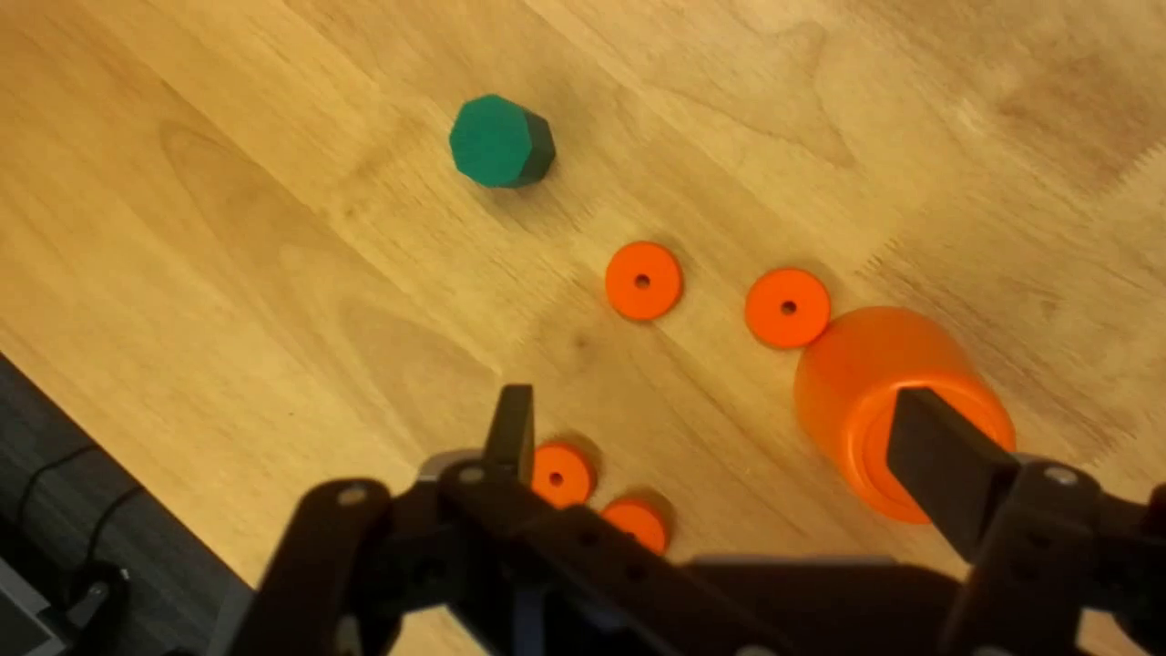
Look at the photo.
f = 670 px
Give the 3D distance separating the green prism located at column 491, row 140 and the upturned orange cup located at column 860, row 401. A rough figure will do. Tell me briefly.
Roughly 0.18 m.

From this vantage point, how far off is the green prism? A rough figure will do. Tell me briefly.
0.29 m from the camera.

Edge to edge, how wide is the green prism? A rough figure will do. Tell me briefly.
About 0.05 m.

